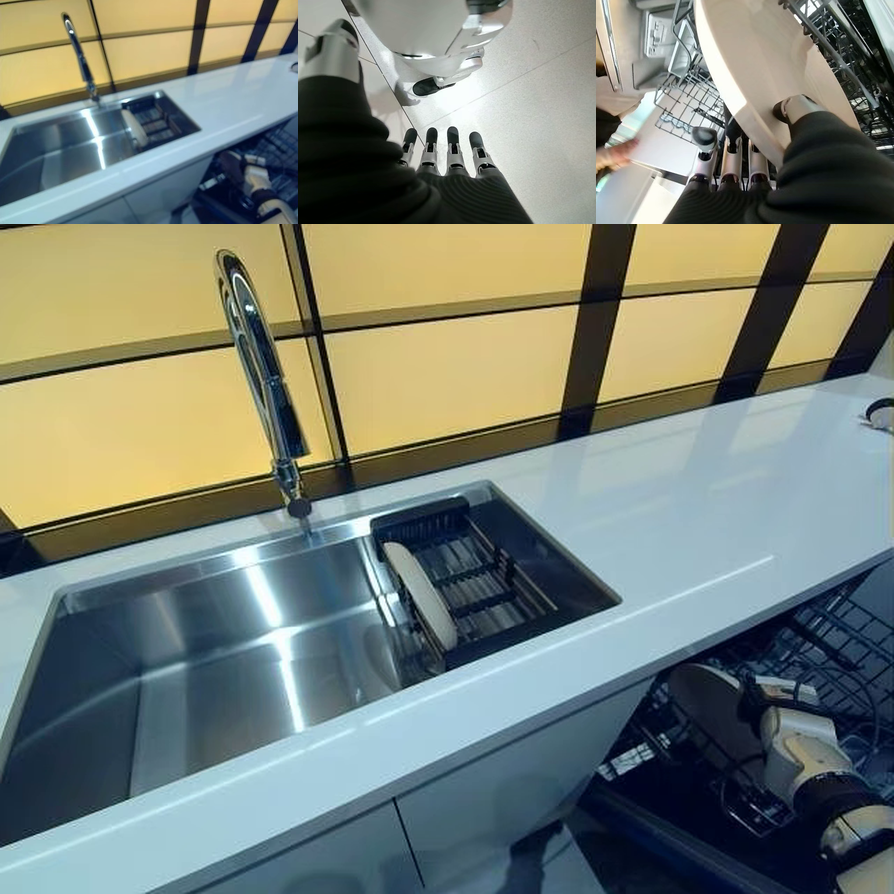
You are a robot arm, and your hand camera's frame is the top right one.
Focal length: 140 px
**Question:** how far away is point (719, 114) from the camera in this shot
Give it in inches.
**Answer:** 18 inches

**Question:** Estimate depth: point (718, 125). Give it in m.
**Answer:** 0.46 meters

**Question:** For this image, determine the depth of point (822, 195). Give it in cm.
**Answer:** 4 centimeters

